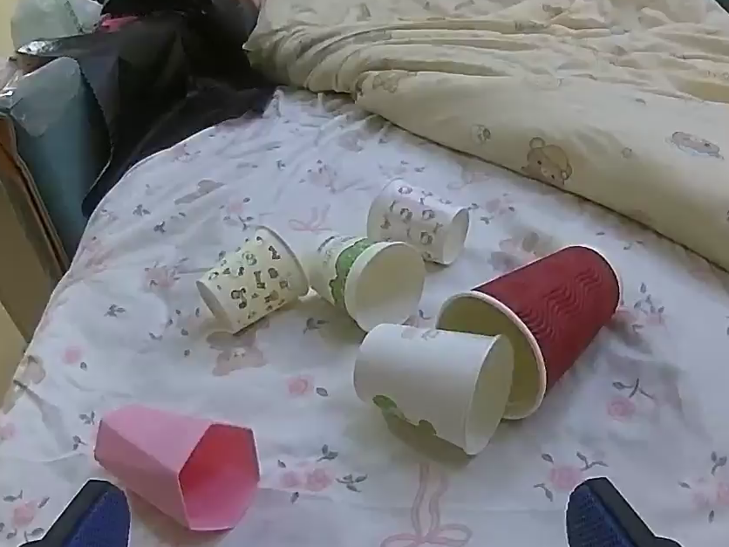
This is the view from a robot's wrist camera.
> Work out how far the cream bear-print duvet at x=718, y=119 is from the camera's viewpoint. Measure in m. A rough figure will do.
Depth: 0.45 meters.
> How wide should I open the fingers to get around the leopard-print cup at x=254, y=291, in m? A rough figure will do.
0.08 meters, roughly.
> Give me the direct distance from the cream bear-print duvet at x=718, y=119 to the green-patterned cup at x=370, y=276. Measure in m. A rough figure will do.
approx 0.44 meters
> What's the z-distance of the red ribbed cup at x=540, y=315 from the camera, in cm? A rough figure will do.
Estimated at 30 centimeters.
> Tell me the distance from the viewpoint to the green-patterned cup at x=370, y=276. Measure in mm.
About 385 millimeters.
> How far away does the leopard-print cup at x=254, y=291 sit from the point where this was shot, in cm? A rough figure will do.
Close to 41 centimeters.
